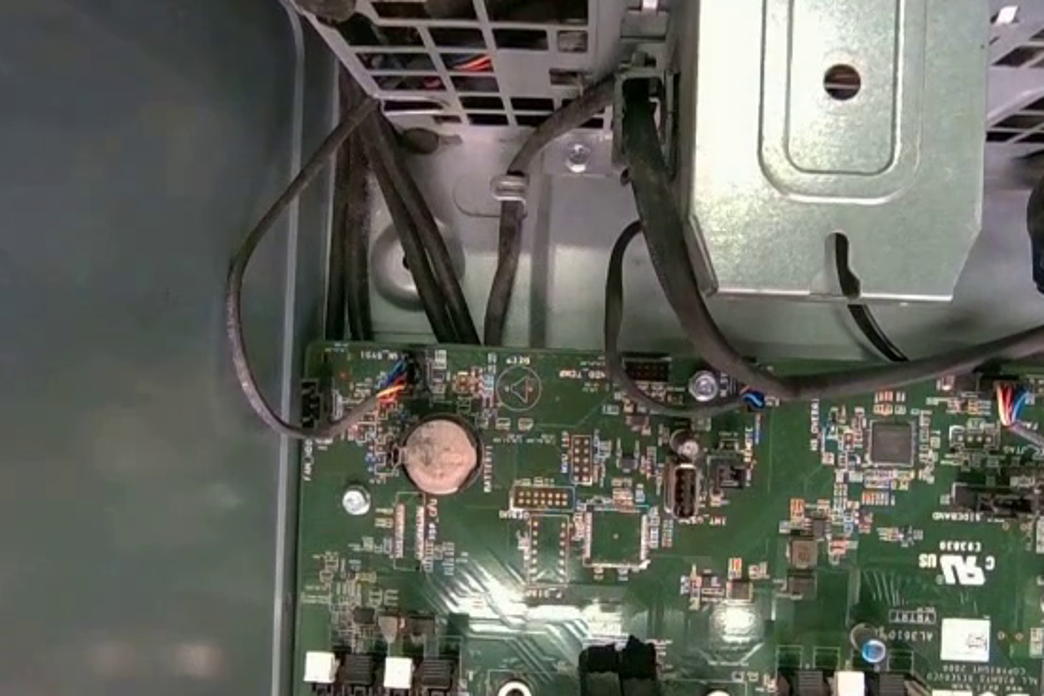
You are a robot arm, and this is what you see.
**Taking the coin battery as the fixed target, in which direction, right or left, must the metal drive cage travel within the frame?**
left

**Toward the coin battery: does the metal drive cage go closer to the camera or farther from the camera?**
farther

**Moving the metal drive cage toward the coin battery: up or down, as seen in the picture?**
down

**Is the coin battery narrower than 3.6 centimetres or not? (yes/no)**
yes

